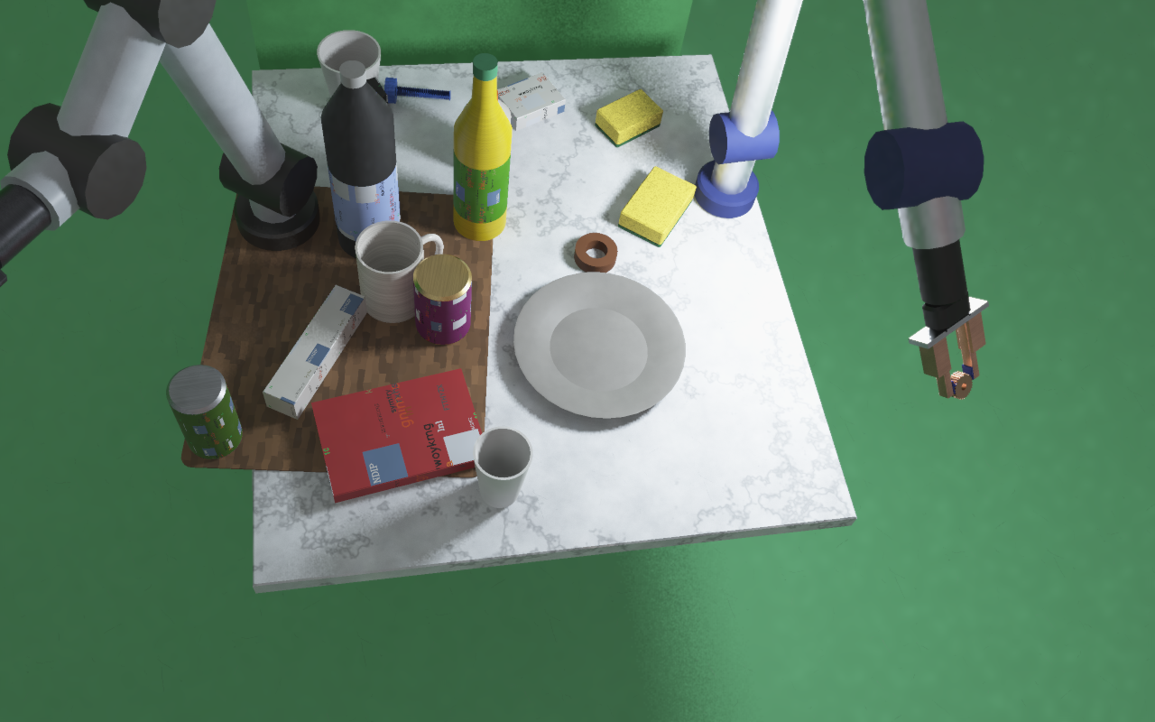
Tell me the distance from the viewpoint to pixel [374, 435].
~4.3 ft
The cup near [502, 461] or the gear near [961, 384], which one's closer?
the gear
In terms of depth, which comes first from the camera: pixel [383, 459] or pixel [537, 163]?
pixel [383, 459]
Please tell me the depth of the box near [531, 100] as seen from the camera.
~5.4 ft
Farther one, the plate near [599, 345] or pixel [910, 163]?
the plate near [599, 345]
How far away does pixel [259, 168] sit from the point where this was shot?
~4.4 ft
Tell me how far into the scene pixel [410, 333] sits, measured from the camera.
~4.7 ft
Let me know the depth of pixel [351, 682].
~6.2 ft
